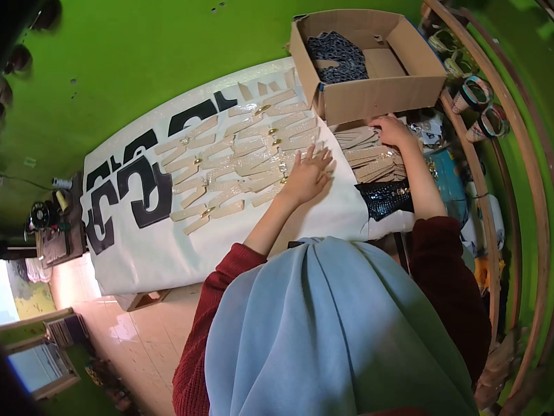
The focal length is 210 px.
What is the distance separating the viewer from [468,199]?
55.5 cm

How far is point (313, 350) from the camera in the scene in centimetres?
14.3

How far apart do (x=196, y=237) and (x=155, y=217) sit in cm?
16.3

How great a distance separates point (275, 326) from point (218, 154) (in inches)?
19.30

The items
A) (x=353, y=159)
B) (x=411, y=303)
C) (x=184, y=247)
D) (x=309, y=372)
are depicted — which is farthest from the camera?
(x=184, y=247)

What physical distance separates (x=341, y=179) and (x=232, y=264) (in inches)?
12.14

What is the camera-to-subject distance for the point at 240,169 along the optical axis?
548 millimetres

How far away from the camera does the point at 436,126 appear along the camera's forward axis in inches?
21.56

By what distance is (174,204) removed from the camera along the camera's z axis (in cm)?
56.8

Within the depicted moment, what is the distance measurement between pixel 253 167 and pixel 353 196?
0.850 feet

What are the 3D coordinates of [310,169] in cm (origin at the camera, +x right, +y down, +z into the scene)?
(6.5, -7.6, 41.1)

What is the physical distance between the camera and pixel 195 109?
58.7cm

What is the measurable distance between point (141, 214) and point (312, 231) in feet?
1.726

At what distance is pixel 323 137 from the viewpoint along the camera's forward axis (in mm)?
519

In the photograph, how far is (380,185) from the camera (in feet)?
1.511

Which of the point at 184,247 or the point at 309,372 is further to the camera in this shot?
the point at 184,247

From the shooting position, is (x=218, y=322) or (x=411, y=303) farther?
(x=218, y=322)

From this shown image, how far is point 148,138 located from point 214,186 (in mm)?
329

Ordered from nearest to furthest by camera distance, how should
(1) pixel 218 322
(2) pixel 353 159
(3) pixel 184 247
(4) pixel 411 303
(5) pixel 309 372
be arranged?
(5) pixel 309 372 < (4) pixel 411 303 < (1) pixel 218 322 < (2) pixel 353 159 < (3) pixel 184 247

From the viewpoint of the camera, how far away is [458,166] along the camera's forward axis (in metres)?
0.575

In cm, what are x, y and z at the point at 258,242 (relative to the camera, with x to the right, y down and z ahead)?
(-3.4, 6.2, 37.8)

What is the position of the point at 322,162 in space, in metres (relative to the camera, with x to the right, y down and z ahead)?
(0.095, -0.094, 0.430)
